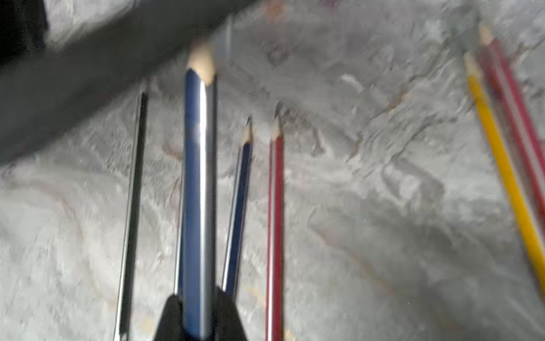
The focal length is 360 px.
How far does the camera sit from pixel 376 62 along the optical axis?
205 millimetres

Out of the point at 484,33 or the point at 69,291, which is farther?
the point at 69,291

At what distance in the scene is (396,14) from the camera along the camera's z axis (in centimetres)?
20.9

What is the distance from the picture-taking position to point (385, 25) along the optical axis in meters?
0.209

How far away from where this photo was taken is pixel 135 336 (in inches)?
8.18

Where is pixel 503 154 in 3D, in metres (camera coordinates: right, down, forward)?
(0.095, -0.008, 0.171)

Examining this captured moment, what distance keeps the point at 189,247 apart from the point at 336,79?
6.19 inches

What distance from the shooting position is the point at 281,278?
0.625 ft

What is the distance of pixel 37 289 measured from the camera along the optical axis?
0.243 metres

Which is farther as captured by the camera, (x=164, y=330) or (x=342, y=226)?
(x=342, y=226)

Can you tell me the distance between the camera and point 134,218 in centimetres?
22.9

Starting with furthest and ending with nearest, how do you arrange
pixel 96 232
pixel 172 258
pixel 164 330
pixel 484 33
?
pixel 96 232
pixel 172 258
pixel 484 33
pixel 164 330

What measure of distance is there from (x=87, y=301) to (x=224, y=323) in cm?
18.3

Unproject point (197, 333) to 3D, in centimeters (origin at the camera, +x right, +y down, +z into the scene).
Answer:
(-1.7, 3.2, 7.9)

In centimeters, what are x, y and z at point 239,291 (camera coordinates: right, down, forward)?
(-2.0, 5.8, 19.6)

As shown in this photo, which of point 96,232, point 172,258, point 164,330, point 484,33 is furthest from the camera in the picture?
point 96,232

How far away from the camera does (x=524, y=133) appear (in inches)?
6.68

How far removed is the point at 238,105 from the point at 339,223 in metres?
0.092

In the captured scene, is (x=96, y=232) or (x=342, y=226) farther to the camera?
(x=96, y=232)

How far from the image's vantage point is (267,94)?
22.3cm

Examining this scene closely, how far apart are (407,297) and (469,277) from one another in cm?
2.5

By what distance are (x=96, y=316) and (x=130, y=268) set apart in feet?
0.116

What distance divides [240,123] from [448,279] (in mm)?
126
